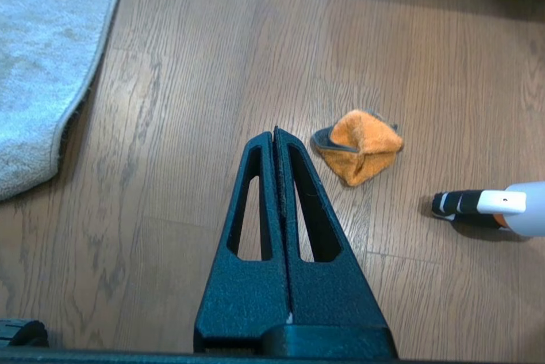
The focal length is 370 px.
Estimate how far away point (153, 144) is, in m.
0.656
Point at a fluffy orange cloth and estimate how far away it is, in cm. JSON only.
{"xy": [358, 144], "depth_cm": 60.9}
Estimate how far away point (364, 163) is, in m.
0.610
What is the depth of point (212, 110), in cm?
66.9
